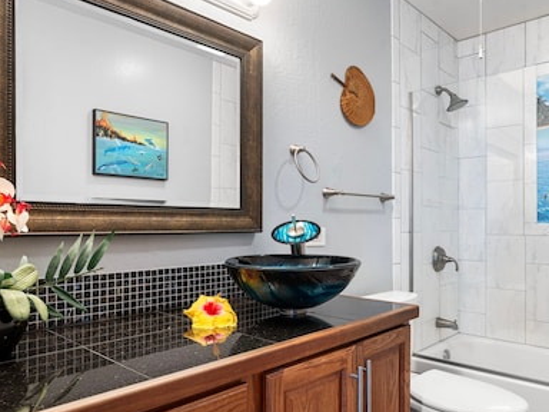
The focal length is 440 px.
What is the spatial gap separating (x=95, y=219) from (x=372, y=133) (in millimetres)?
1497

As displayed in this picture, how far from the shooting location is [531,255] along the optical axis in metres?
2.61

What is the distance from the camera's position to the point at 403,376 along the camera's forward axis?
1298 millimetres

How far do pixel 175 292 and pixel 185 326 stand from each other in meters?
0.31

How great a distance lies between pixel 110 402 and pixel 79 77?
96cm

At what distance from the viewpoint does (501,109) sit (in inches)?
109

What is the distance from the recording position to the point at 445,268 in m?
2.75

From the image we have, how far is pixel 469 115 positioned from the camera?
2857 millimetres

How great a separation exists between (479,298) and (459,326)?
0.24m

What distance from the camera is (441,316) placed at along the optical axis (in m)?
2.68

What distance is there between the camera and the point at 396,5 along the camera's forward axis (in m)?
2.54

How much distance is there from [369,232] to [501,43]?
1758 millimetres

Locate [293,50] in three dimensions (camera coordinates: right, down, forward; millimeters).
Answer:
(93, -653, 1932)

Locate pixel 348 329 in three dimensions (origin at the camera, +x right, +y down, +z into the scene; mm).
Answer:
(193, 322, 1103)

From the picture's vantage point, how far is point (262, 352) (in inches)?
35.8

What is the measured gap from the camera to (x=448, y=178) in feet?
9.26

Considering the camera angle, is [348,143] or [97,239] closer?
[97,239]

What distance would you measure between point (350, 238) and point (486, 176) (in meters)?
1.31

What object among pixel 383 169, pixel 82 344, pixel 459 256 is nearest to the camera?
pixel 82 344

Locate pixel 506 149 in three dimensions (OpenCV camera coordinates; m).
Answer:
(1.53, -0.37, 2.75)

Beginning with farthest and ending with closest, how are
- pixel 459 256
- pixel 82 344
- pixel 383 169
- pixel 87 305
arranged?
1. pixel 459 256
2. pixel 383 169
3. pixel 87 305
4. pixel 82 344

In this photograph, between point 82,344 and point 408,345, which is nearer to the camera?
point 82,344

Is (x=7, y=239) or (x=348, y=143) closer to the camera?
(x=7, y=239)
